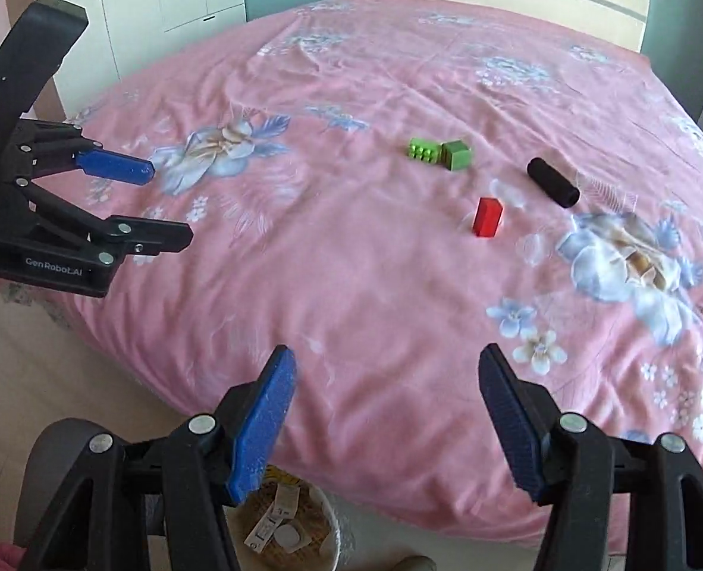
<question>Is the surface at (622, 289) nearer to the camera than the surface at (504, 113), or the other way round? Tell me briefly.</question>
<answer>The surface at (622, 289) is in front.</answer>
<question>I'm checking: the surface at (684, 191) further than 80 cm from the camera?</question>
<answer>no</answer>
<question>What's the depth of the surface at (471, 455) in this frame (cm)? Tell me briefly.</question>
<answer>Its depth is about 25.0 cm.</answer>
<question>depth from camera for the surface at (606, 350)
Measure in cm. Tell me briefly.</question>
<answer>That's 27.5 cm.</answer>
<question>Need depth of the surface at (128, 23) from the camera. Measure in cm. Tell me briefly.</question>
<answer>136.3 cm from the camera.</answer>
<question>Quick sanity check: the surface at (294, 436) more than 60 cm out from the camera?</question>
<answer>no</answer>
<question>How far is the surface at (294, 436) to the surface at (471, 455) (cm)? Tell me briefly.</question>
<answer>Estimated: 14.9 cm.</answer>
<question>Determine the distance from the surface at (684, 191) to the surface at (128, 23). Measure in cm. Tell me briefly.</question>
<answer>approx 247.4 cm</answer>
